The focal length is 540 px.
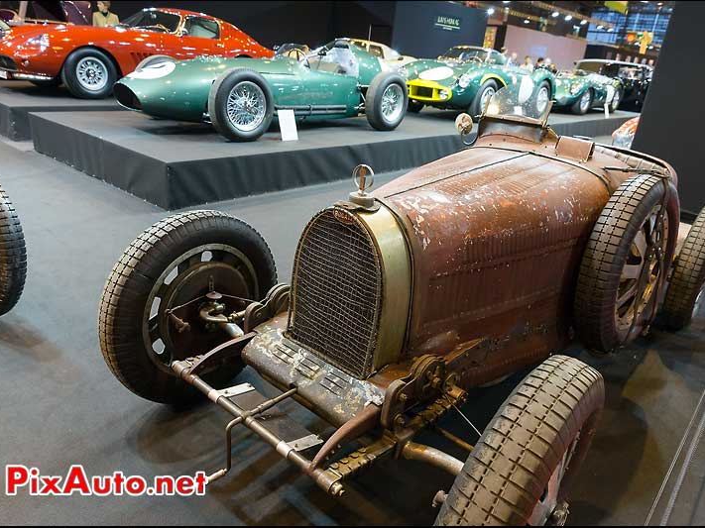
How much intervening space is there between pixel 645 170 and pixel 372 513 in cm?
220

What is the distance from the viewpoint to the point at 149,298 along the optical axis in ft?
7.30

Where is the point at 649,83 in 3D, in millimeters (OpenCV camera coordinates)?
(2243, -1361, 4107)

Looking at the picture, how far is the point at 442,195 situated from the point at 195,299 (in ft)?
3.90

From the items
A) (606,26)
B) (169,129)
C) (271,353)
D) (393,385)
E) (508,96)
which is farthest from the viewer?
(169,129)

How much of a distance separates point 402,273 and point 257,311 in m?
0.71

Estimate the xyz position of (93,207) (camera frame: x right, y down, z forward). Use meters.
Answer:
(-2.28, -0.50, 4.69)

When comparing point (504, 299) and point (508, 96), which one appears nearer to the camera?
point (504, 299)

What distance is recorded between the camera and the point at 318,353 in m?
2.11

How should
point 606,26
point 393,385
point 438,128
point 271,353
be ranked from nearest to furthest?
point 393,385 → point 271,353 → point 606,26 → point 438,128

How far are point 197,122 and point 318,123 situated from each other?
6.39 ft

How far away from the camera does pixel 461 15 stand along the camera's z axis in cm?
647

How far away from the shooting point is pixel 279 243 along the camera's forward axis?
4.29 metres

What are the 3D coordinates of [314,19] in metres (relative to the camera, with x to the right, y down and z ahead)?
(-0.32, -2.09, 4.58)

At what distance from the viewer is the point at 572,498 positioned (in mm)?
2172

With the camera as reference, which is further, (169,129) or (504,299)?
(169,129)

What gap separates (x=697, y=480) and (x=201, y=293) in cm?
238

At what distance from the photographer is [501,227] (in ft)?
7.24

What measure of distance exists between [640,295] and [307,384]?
199cm

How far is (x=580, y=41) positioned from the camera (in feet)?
20.2

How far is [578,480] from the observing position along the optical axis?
227cm

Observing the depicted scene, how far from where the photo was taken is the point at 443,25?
22.3 ft
